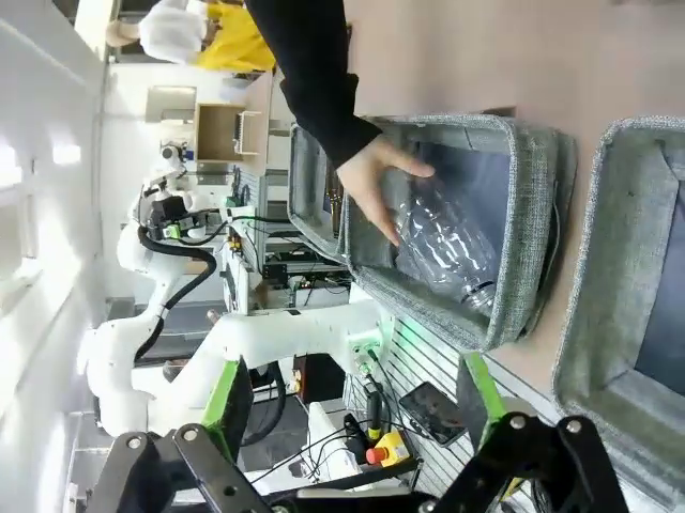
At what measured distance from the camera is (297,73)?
0.423 metres

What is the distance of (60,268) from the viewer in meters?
2.960

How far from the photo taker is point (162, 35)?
173.3cm

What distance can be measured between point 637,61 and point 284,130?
214.6 centimetres

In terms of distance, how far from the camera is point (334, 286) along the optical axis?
2.333m

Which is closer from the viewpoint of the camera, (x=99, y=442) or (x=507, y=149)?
(x=507, y=149)

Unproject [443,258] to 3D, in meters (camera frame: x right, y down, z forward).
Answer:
(0.133, -0.008, 0.506)

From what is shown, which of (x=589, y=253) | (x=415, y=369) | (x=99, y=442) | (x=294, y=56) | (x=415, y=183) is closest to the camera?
(x=589, y=253)

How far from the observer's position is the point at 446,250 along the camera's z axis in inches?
19.66

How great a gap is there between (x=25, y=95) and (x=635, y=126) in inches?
141.34

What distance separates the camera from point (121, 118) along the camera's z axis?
13.541 feet

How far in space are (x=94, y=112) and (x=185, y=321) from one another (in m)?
2.982

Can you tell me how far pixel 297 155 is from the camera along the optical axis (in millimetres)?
850

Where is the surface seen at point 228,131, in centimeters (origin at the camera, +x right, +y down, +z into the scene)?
(-73.5, -84.5, 233.1)

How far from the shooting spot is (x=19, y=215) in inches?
88.04

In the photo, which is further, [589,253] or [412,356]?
[412,356]

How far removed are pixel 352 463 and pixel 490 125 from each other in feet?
2.810

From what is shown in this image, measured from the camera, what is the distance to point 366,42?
667 millimetres

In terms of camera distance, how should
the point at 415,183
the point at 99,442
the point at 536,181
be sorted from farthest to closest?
the point at 99,442, the point at 415,183, the point at 536,181

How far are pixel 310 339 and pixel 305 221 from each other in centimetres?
28.2

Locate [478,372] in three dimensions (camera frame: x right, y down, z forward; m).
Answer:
(0.045, 0.036, 0.120)

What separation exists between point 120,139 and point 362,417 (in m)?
4.630

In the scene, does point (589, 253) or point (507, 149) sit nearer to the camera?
point (589, 253)
